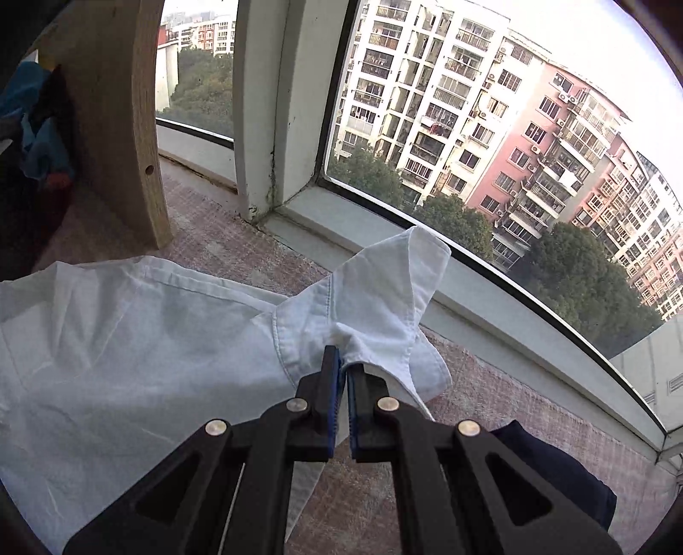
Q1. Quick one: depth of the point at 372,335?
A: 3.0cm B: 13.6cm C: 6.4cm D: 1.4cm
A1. B

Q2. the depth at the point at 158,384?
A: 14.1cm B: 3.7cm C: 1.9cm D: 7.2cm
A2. A

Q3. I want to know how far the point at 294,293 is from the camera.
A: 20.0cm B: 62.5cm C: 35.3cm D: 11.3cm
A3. A

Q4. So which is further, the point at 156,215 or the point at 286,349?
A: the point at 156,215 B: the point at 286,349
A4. A

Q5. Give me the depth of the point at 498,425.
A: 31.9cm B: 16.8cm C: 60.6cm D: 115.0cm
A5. B

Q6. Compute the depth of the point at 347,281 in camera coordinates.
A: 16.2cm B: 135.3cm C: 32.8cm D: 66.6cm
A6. A

